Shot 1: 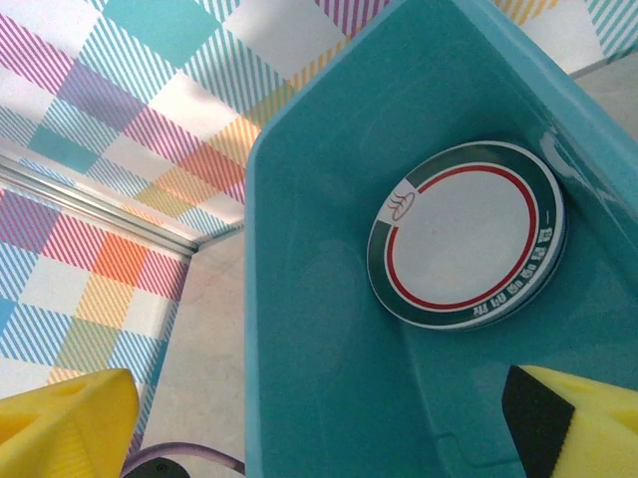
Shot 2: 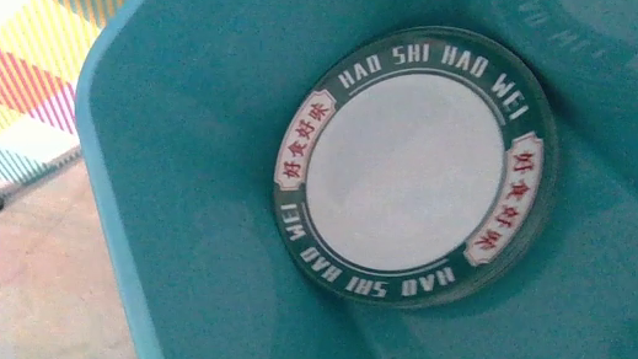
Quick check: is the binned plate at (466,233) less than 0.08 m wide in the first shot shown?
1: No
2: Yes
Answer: 1: No
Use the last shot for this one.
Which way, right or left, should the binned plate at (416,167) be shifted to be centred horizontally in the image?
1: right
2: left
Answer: 2: left
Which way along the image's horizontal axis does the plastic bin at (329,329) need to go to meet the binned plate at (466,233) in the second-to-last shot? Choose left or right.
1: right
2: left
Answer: 1: right
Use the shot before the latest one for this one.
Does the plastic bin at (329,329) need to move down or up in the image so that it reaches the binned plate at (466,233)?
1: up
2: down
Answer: 1: up
